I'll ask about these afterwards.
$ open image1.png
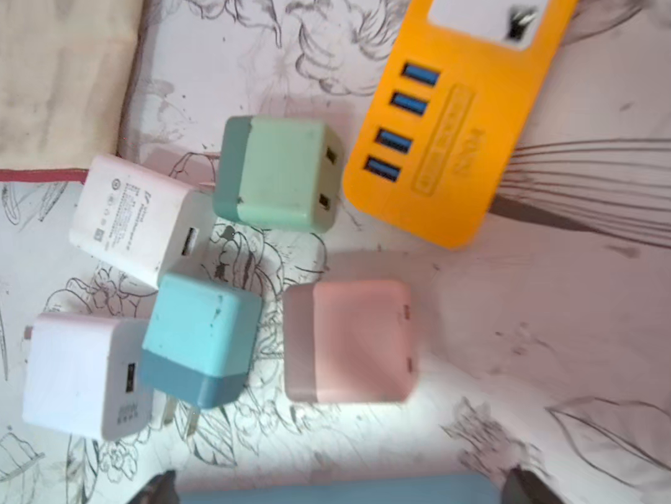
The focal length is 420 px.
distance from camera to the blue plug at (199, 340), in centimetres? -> Approx. 17.0 cm.
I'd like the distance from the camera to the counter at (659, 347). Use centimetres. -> Approx. 13.6 cm.
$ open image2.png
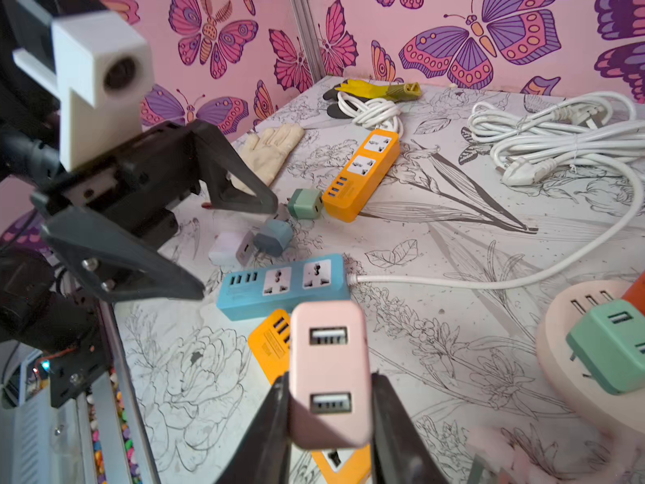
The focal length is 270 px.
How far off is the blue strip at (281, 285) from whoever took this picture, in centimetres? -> Approx. 32.2 cm.
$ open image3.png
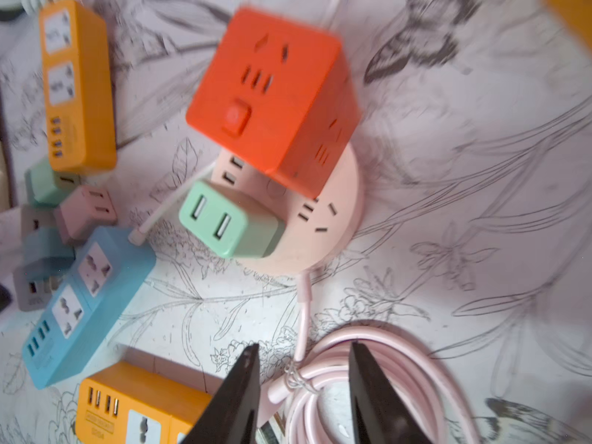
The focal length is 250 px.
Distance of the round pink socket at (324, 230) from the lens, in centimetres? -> Approx. 15.2 cm.
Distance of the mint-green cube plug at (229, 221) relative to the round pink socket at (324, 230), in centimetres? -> Approx. 5.7 cm.
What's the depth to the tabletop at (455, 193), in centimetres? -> Approx. 15.4 cm.
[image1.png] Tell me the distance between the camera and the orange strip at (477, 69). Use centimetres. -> Approx. 13.3 cm.
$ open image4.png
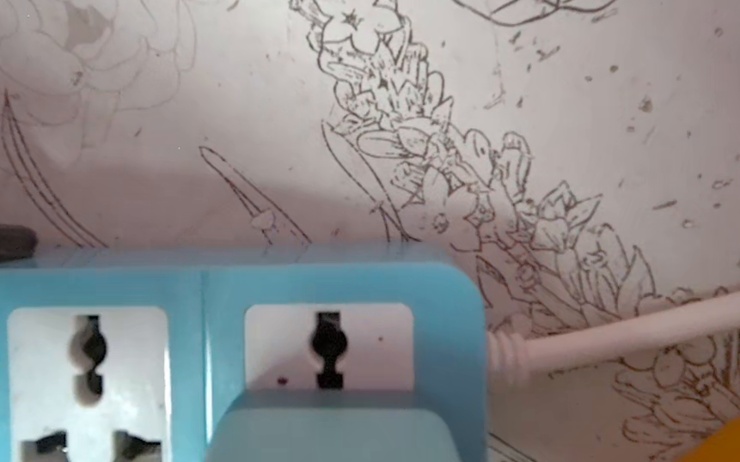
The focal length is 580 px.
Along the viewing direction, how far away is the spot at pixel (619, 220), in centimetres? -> Approx. 15.0 cm.
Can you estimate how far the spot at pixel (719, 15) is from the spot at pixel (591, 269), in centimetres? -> Approx. 6.8 cm.
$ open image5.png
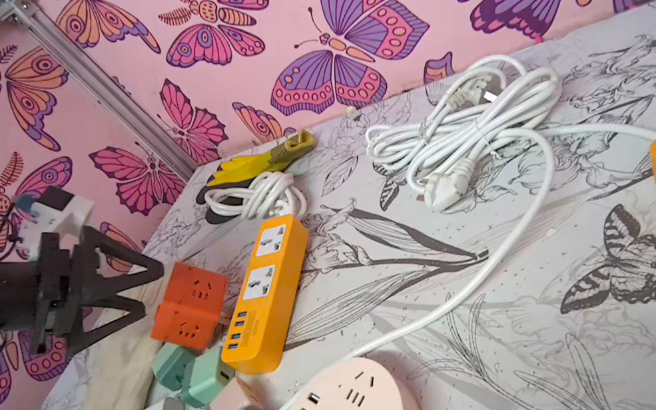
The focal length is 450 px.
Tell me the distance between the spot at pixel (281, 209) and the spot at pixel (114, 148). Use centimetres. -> Approx. 49.4 cm.
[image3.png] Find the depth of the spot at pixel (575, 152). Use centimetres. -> Approx. 13.4 cm.
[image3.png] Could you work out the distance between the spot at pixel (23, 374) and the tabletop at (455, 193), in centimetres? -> Approx. 48.7 cm.
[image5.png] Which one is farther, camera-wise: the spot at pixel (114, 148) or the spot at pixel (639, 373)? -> The spot at pixel (114, 148).
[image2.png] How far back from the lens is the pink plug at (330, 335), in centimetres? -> Approx. 8.8 cm.
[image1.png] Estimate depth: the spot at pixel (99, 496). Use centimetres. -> Approx. 21.0 cm.
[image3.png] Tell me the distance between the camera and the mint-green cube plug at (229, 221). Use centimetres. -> Approx. 12.8 cm.
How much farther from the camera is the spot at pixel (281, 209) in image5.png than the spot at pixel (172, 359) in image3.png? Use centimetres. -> 34.2 cm.
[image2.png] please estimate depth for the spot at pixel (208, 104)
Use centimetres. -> Approx. 69.7 cm.
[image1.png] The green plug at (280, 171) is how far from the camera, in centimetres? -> Approx. 16.6 cm.
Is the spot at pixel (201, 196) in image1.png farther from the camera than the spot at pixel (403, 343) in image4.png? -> Yep.
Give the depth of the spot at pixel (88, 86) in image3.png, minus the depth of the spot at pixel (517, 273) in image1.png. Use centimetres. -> 9.9 cm.
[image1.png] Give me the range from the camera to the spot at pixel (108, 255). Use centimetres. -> Approx. 19.3 cm.
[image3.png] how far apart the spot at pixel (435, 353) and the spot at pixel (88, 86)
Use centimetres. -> Approx. 37.1 cm.
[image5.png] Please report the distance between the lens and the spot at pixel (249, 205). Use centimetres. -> Approx. 60.7 cm.
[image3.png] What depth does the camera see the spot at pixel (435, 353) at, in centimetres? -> Approx. 15.3 cm.
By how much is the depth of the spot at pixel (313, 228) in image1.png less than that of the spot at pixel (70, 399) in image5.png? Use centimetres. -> 47.9 cm.
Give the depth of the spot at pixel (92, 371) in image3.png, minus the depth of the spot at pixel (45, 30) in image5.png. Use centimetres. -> -56.0 cm.
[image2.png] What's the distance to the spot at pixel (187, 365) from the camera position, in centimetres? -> Approx. 33.1 cm.
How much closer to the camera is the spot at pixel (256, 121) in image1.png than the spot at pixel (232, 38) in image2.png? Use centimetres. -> 50.2 cm.
